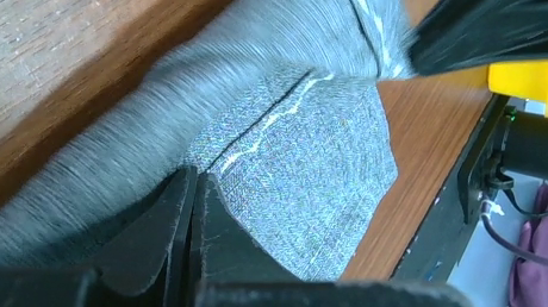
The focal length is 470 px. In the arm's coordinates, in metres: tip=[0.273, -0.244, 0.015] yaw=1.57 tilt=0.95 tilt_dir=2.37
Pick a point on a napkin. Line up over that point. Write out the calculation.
Napkin: at (310, 136)
Going straight down, the gripper lands at: (179, 173)
Offset right in the picture ≈ 0.060 m
Offset up in the picture ≈ 0.003 m
Picture right, in the arm's axes = (cos(yaw), sin(yaw)) = (cos(1.57), sin(1.57)) = (0.001, 1.000)
Picture up, in the arm's axes = (-sin(yaw), cos(yaw)) = (-1.000, 0.001)
Move = offset right × picture right + offset up × picture up = 0.060 × (0.001, 1.000) + 0.003 × (-1.000, 0.001) = (-0.003, 0.060) m
Target = tip + move = (0.273, -0.244) + (-0.003, 0.060) = (0.270, -0.184) m
Distance to move = √((-0.003)² + 0.060²) = 0.060 m
Already lined up (within 0.02 m)? 0.060 ≥ 0.02, so no
